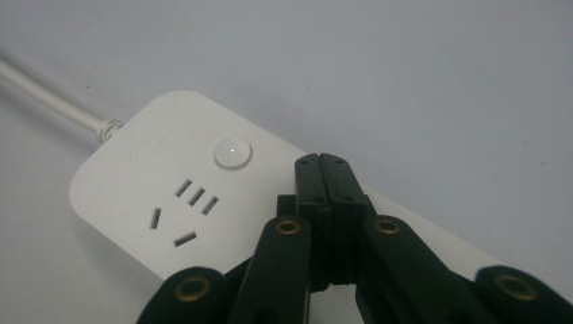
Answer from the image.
the round power button width, estimated	14 mm
